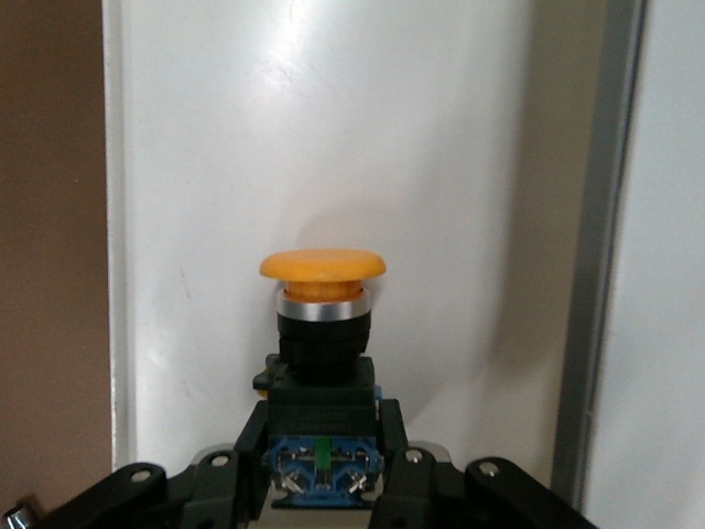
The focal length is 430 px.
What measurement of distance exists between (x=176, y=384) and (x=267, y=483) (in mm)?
56

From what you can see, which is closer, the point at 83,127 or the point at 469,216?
the point at 469,216

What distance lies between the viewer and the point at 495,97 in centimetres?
15.3

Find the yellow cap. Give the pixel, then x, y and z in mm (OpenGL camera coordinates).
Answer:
(324, 266), at (-9, 0, -125)

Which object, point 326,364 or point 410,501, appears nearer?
point 410,501

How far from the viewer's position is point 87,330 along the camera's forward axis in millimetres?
379

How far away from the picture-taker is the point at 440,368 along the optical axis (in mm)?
169

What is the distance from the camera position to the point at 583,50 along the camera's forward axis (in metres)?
0.150

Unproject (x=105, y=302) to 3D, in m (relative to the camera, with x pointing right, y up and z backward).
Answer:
(-0.222, -0.032, -0.376)

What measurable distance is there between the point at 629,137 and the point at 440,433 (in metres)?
0.130

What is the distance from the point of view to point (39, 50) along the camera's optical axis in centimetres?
33.9

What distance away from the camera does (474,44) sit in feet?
0.494

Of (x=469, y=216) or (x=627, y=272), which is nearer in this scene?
(x=627, y=272)

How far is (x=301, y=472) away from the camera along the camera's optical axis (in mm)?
130

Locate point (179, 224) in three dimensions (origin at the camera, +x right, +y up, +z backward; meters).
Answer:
(-0.065, 0.015, -0.157)

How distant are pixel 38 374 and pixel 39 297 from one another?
0.238ft

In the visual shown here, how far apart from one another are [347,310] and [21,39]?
389 mm

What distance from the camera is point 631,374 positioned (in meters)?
0.095
